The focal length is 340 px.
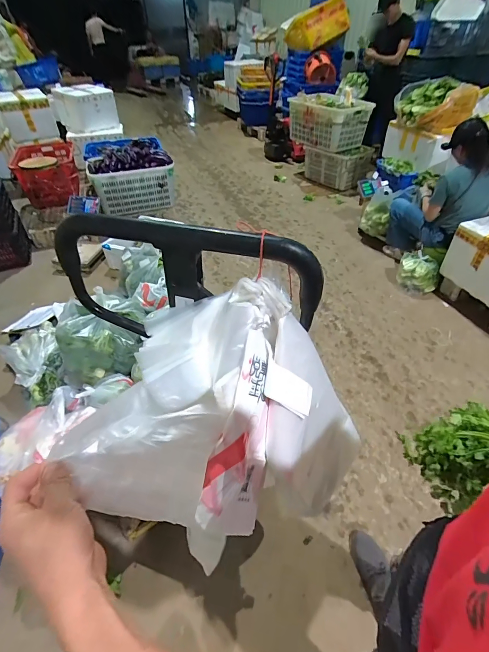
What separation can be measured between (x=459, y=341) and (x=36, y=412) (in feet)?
6.81

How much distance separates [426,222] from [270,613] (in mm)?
2158

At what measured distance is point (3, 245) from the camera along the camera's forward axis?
7.826ft

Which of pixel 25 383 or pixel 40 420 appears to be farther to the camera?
pixel 25 383

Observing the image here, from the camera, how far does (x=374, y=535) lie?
4.059ft

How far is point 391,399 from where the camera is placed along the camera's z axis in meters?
1.65

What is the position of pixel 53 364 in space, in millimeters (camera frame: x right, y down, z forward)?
(-864, 172, 1520)

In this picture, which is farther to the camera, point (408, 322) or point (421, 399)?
point (408, 322)

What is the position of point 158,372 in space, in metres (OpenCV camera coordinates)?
(-0.122, 0.065, 0.474)

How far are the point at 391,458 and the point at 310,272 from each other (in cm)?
127.0

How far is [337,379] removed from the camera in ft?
5.64

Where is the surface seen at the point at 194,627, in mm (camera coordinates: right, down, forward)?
(-153, 918, 1022)

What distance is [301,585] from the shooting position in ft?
3.68

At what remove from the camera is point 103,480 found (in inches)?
15.86

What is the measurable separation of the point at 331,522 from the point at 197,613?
54.2cm

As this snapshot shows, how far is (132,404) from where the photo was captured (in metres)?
0.47

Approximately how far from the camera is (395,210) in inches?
89.66

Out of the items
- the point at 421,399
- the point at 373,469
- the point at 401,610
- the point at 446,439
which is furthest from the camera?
the point at 421,399

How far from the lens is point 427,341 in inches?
75.07

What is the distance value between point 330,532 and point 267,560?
250mm

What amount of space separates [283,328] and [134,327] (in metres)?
0.28

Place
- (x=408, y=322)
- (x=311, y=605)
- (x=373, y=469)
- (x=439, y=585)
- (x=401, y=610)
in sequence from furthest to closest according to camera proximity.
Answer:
(x=408, y=322), (x=373, y=469), (x=311, y=605), (x=401, y=610), (x=439, y=585)

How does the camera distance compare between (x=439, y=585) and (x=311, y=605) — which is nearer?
(x=439, y=585)
